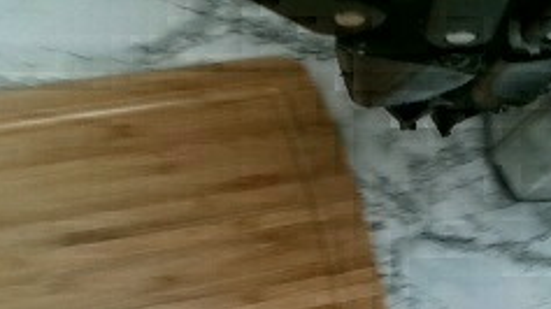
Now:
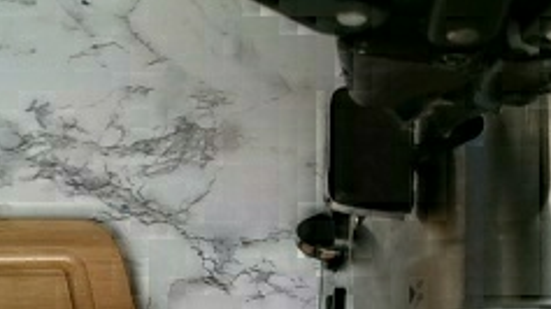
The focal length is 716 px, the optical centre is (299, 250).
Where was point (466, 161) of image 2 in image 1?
out of view
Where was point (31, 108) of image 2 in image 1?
out of view
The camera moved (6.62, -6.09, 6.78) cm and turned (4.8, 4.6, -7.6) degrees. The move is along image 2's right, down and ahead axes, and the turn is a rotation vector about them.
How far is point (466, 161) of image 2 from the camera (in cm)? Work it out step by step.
In image 1: out of view, so can't triangulate
Estimated depth: about 20.7 cm
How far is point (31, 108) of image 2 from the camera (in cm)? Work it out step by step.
In image 1: out of view, so can't triangulate
Estimated depth: about 35.4 cm
